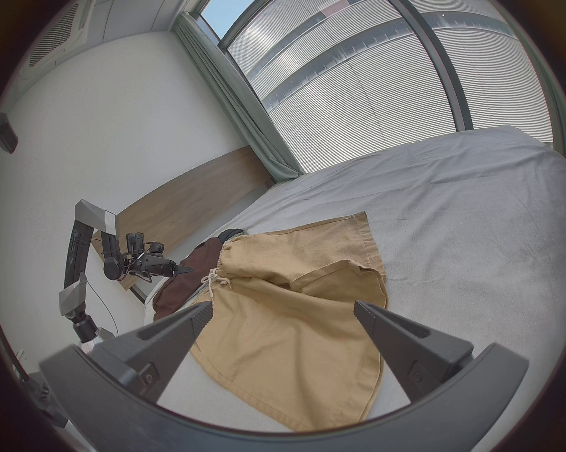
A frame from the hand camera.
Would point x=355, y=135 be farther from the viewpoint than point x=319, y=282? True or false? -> True.
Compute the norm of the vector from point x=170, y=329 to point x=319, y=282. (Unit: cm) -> 18.8 cm.
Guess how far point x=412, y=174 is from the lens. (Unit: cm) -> 38.0 cm.
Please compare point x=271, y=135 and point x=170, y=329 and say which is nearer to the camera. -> Point x=170, y=329.
